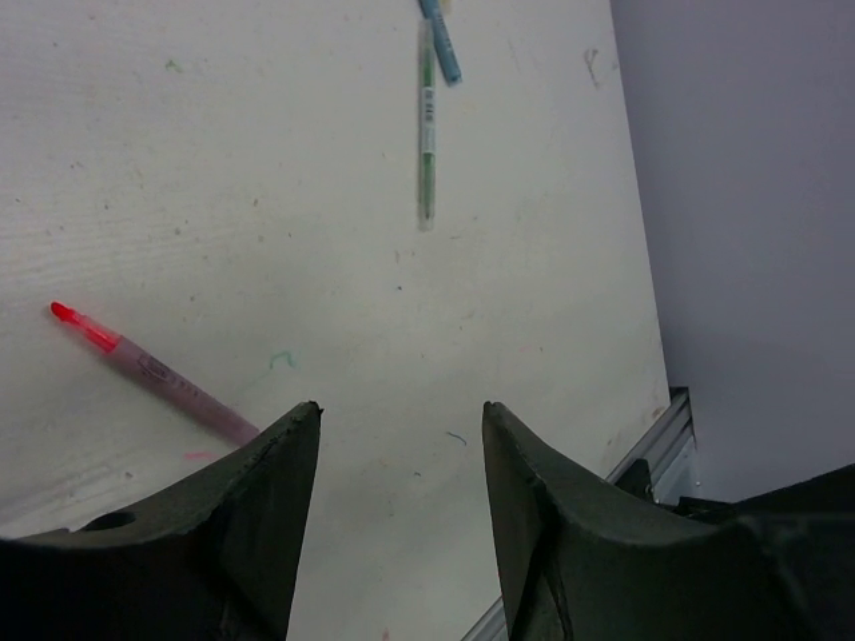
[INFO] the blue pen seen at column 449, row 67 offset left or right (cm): right: 2.0
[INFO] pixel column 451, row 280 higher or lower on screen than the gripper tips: higher
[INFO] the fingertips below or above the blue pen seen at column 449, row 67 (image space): below
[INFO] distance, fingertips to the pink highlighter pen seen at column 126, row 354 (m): 0.132
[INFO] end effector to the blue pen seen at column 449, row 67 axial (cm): 31.4
